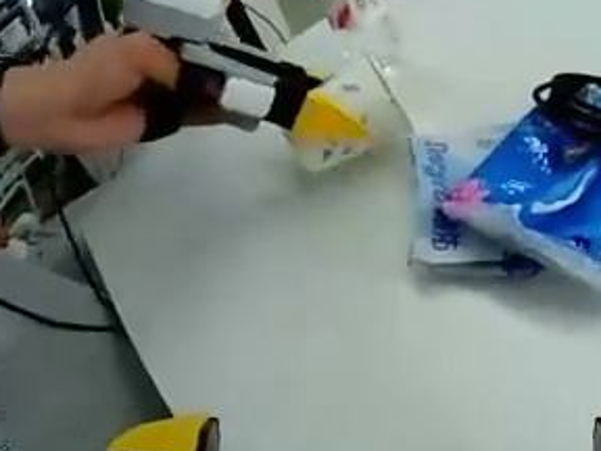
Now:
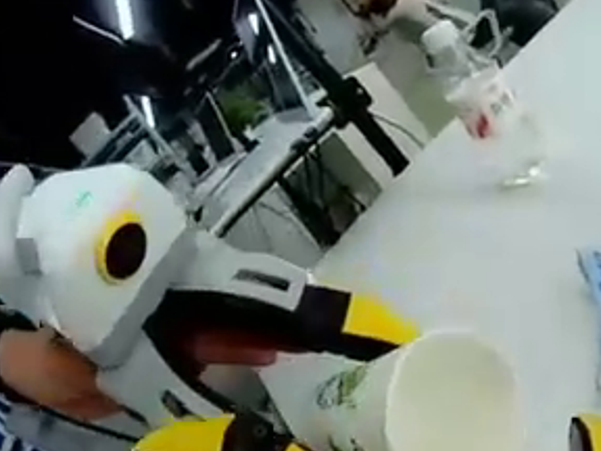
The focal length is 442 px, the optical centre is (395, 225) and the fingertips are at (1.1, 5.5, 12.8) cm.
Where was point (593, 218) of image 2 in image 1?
[434, 117]
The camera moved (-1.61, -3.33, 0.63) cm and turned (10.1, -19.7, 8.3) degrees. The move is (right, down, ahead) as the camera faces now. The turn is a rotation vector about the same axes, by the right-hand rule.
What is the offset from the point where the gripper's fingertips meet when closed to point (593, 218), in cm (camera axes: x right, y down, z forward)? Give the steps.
Same point in image 1: (434, 117)
Lens distortion: noticeable, but triangulation still works here
With the camera's turn undone = (434, 117) rotated by (-10.1, 19.7, -8.3) degrees = (583, 175)
Parallax in y = 175 - 218 = -43 px
Pixels from centre = 175 - 225 = -50 px
Depth = (focal length * move down - pixels from centre * move ahead) / parallax = (442 * (-3.33) - (-50) * 0.63) / (-43) = (-1471.86 - (-31.5)) / (-43) = -1440.36 / (-43) = 33.5 cm
Right of the camera ~ 16.1 cm
Down from the camera ~ -0.6 cm
From the fingertips = (right, down, depth) - fingertips = (16.1, -0.6, 33.5) - (1.1, 5.5, 12.8) = (15.0, -6.1, 20.7) cm
Is that point where the fingertips would close? no
